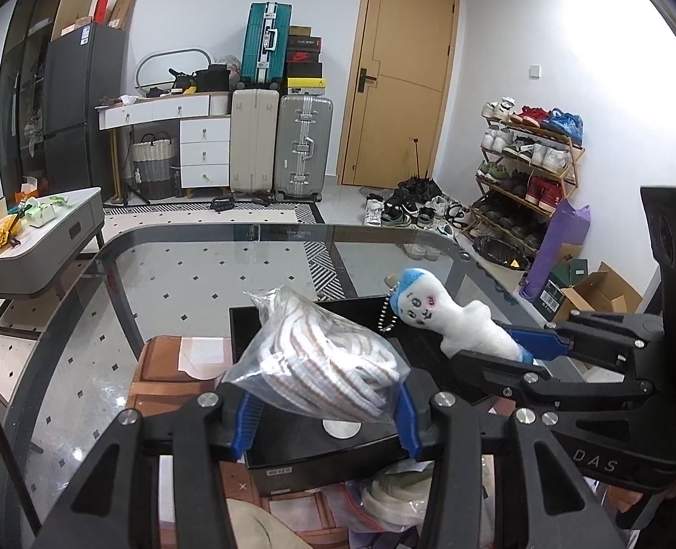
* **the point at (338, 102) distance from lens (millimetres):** 2001
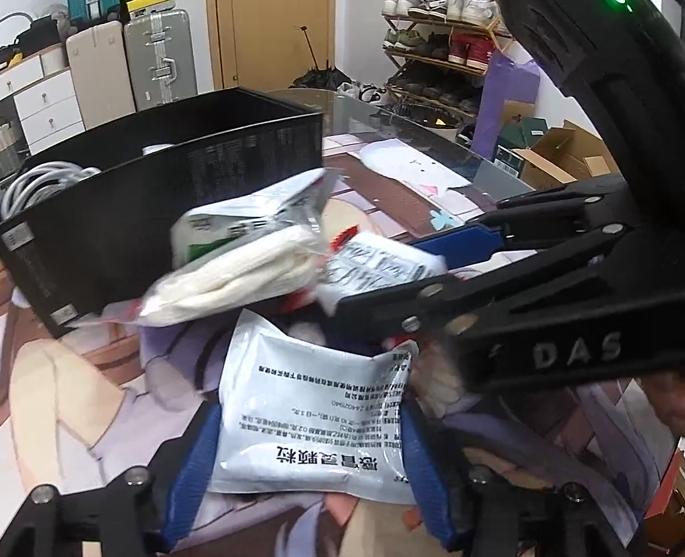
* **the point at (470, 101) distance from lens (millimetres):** 1369
